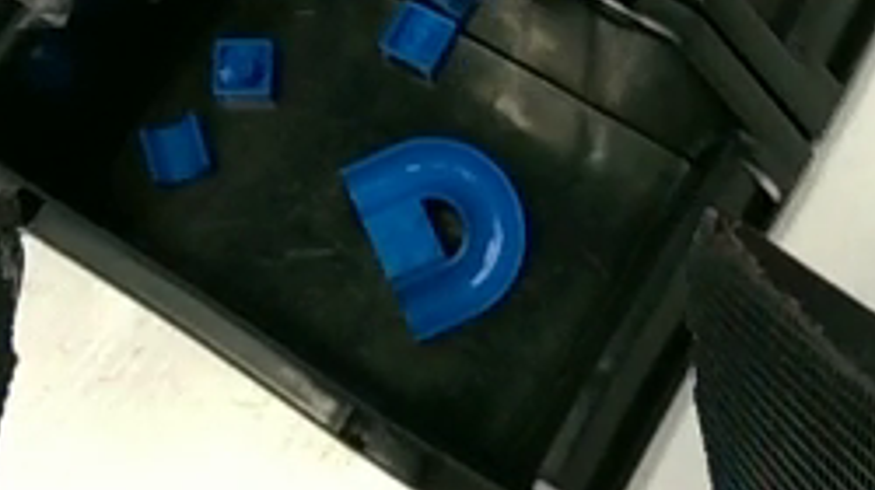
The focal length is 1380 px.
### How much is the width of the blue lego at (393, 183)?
Probably around 39 mm.

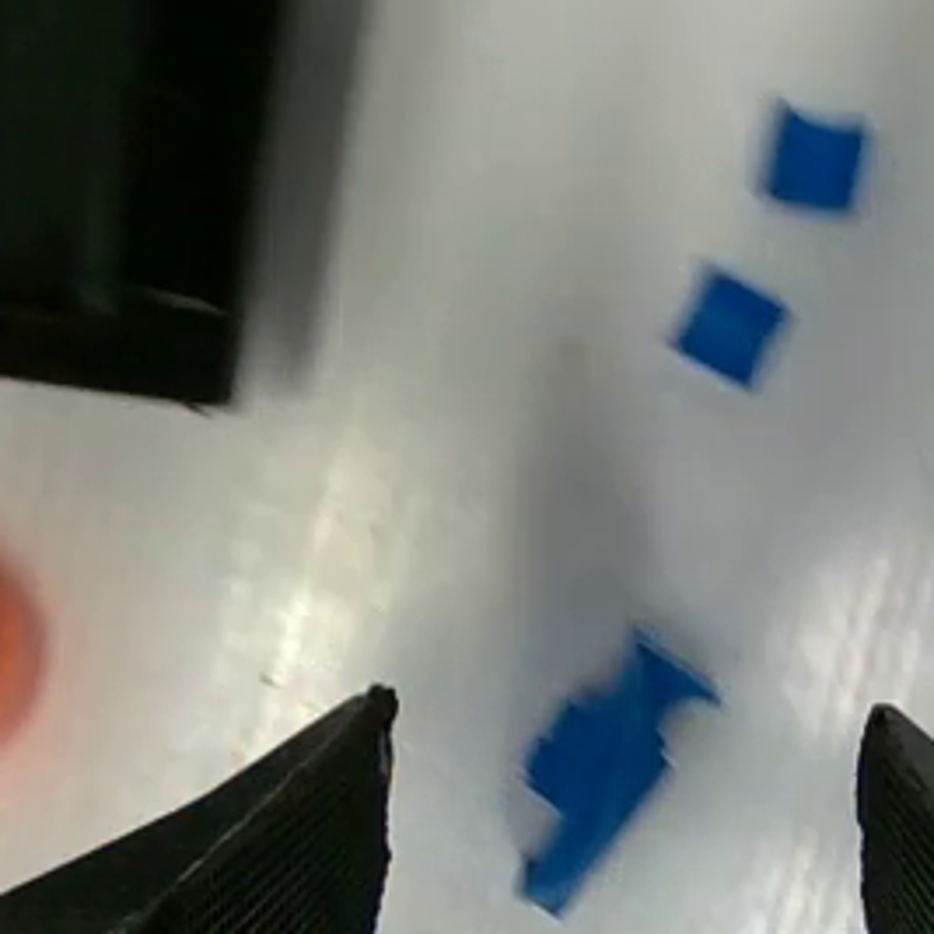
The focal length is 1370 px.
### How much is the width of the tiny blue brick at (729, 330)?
Probably around 15 mm.

